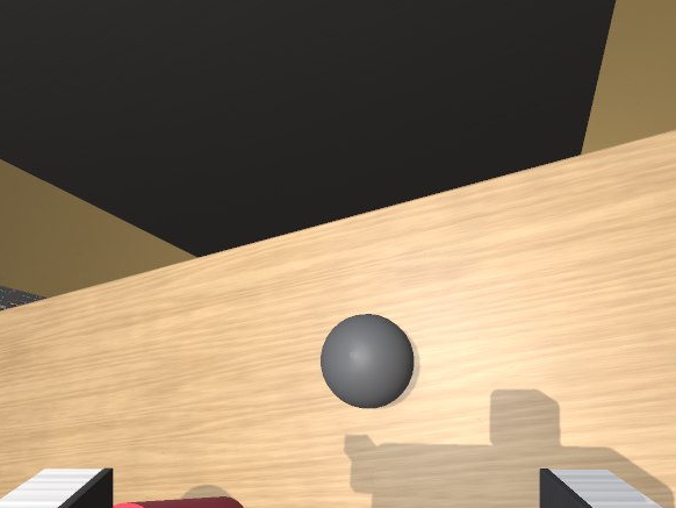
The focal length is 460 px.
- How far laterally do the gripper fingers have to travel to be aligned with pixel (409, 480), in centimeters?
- 5.9 cm to the right
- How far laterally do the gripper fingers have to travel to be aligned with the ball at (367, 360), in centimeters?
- 2.6 cm to the right
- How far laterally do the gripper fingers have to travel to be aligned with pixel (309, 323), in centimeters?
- 1.5 cm to the left
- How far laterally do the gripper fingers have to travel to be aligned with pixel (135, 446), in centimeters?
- 17.8 cm to the left
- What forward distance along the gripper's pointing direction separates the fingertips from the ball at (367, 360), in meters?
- about 0.188 m
